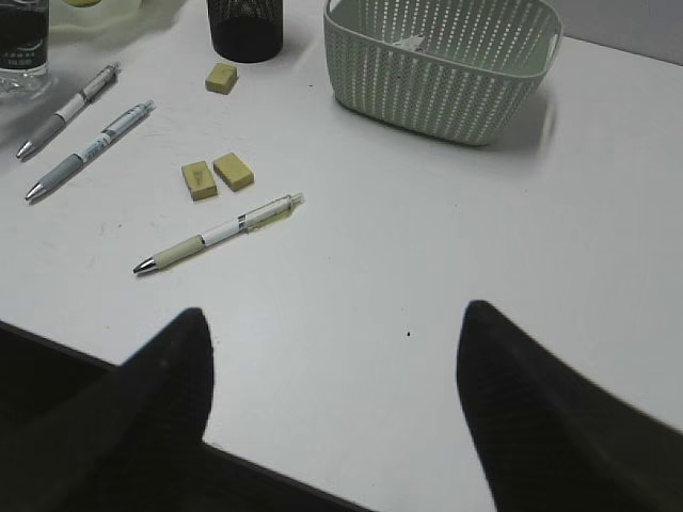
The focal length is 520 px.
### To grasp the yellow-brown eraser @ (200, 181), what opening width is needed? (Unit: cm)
2.2 centimetres

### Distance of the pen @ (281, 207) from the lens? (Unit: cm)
43.8 centimetres

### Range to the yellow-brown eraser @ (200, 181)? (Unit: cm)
43.9 centimetres

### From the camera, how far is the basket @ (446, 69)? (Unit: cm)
43.8 centimetres

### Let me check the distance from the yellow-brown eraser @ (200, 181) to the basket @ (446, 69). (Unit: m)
0.226 metres

